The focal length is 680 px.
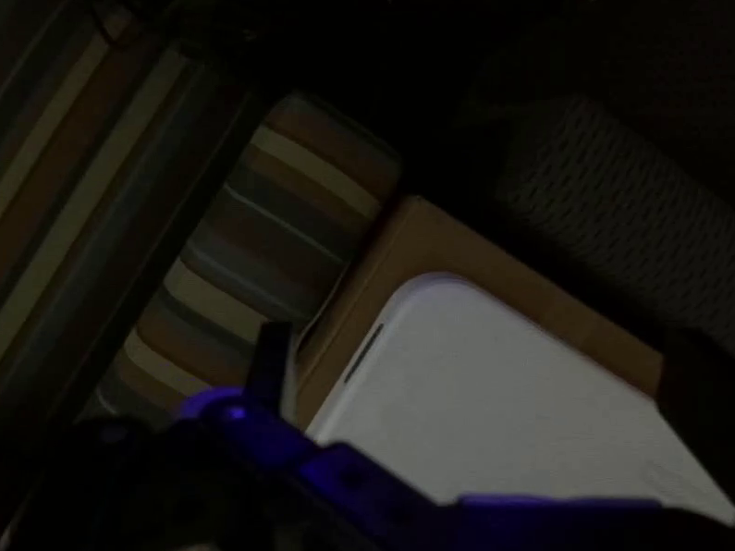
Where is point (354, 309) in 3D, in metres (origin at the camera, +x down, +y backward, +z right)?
(0.028, -0.568, -0.011)

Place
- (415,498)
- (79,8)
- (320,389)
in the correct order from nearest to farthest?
(415,498), (320,389), (79,8)

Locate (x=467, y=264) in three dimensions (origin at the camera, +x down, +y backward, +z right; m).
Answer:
(-0.009, -0.579, 0.085)

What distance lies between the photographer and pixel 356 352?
557mm

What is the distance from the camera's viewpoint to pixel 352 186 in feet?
1.939

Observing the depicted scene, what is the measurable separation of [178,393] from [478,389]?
0.254 metres

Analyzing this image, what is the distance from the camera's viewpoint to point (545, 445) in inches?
22.98

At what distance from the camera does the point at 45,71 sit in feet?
2.356

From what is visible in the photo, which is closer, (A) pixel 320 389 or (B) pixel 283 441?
(B) pixel 283 441

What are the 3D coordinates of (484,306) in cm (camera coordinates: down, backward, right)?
(2.5, -55.3, 9.5)

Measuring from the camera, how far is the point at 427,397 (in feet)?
1.820

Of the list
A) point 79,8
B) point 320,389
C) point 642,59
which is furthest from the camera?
point 642,59

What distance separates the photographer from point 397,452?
558 millimetres

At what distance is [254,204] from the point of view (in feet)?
1.910

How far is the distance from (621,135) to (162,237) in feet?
1.598

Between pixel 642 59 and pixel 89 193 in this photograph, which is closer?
pixel 89 193

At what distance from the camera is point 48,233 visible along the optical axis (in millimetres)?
735

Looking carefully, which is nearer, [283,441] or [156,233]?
[283,441]

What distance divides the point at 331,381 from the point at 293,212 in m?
0.148

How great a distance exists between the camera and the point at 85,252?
29.28 inches

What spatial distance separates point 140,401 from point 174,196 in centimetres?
26.5

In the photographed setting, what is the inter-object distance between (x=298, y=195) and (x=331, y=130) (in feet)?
0.209

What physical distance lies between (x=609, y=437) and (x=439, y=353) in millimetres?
177
